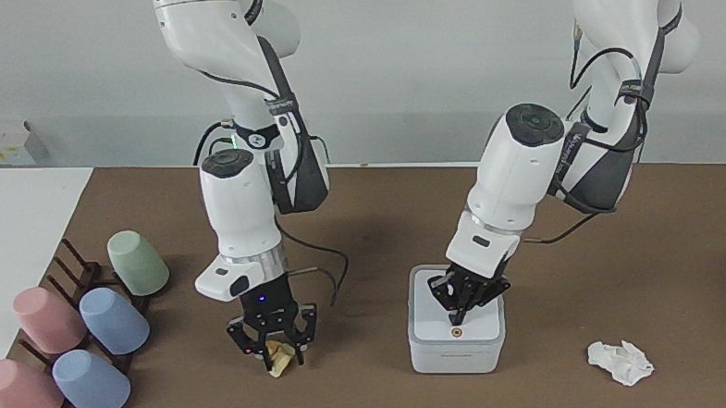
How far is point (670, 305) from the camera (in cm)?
104.1
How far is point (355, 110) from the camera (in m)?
1.890
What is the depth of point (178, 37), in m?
0.750
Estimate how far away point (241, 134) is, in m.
1.283
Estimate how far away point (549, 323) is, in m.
1.017
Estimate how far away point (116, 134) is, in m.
1.926
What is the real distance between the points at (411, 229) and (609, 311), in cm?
41.4
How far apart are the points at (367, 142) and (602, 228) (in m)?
1.107
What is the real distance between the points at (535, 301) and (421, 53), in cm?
102.4
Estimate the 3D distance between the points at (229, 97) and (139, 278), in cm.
44.2
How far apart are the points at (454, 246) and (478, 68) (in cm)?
125.3
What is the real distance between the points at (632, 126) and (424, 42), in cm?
114.4
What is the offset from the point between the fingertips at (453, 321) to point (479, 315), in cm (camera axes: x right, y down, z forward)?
4.0, -0.9, -0.2
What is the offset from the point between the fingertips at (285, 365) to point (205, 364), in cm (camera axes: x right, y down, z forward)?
-13.8, 0.1, 1.7
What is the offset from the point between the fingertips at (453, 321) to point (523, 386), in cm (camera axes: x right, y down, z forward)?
11.9, 11.3, 6.5
